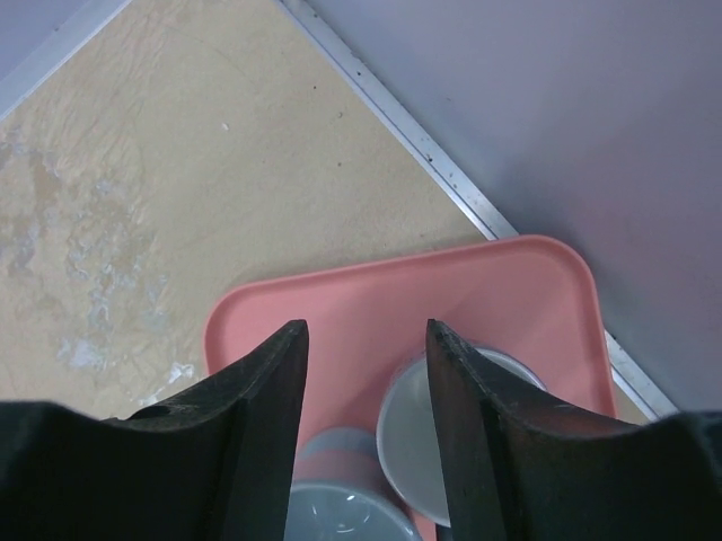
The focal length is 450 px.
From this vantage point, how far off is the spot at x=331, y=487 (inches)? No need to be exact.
6 in
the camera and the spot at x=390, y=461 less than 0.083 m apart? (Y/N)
N
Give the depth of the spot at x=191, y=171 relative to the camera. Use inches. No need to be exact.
11 in
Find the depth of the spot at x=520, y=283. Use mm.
251 mm
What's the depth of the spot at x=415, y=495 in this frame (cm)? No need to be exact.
17 cm
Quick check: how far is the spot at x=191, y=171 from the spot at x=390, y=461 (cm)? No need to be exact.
20 cm
